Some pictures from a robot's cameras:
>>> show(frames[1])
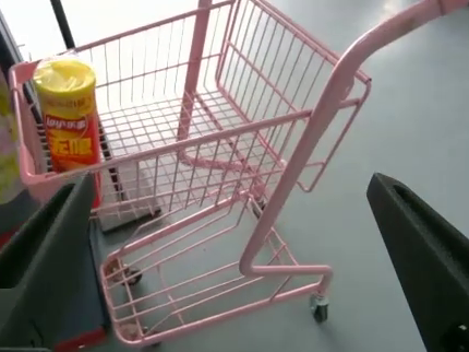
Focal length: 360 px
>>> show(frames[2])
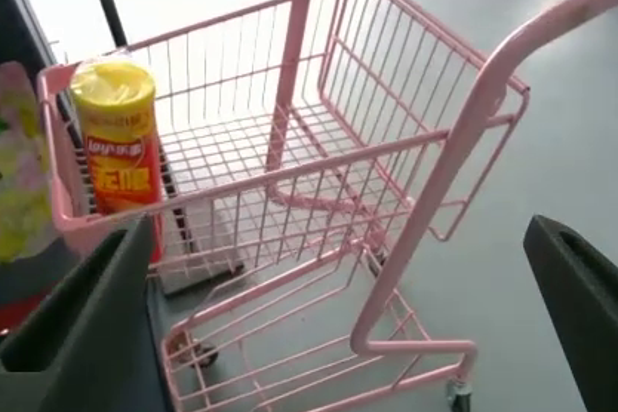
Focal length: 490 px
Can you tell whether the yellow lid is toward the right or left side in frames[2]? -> left
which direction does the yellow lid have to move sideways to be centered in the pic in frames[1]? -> right
